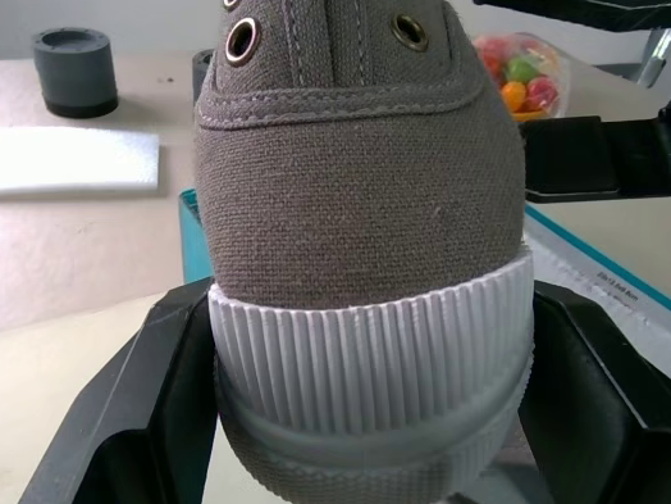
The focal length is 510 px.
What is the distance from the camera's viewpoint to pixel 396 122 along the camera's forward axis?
6.8 cm

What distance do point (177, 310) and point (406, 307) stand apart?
37 mm

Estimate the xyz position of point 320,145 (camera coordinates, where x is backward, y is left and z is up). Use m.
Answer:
(-0.066, 0.002, 0.014)

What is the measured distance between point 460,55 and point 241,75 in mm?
33

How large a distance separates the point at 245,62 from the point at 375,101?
19 millimetres

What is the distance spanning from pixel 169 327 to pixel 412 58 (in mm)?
53

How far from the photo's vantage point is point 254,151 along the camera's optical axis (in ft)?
0.226

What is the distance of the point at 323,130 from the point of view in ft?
0.218

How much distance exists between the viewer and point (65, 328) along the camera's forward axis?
0.204 metres

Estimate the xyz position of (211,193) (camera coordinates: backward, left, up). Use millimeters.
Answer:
(-74, 18, 9)

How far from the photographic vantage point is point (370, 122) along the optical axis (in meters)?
0.067

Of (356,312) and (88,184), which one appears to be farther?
(88,184)

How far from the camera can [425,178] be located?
0.068m

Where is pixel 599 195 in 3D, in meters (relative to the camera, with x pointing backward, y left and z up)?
(-0.152, -0.079, 0.017)

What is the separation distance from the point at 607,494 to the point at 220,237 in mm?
63

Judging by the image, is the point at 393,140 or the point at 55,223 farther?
the point at 55,223

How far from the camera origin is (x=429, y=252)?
6.7 centimetres

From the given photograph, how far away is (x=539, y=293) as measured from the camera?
3.35 inches

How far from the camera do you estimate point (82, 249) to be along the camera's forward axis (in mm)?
248

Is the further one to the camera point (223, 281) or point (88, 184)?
point (88, 184)

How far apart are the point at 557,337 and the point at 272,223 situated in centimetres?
4.7
